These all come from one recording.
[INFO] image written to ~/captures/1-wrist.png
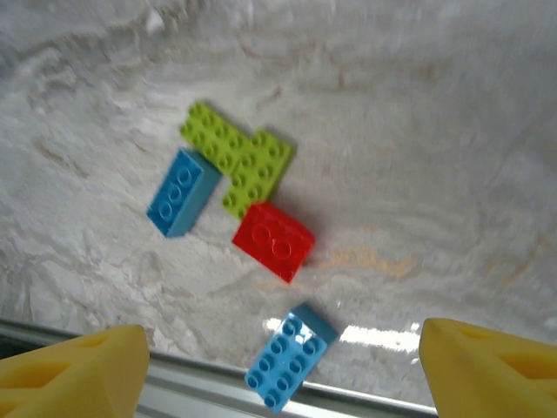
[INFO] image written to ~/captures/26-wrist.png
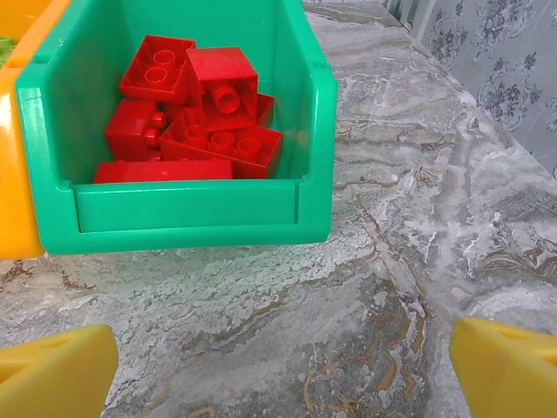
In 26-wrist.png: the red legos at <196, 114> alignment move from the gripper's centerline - left: 2 in and up: 2 in
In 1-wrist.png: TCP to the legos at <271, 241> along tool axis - 5 in
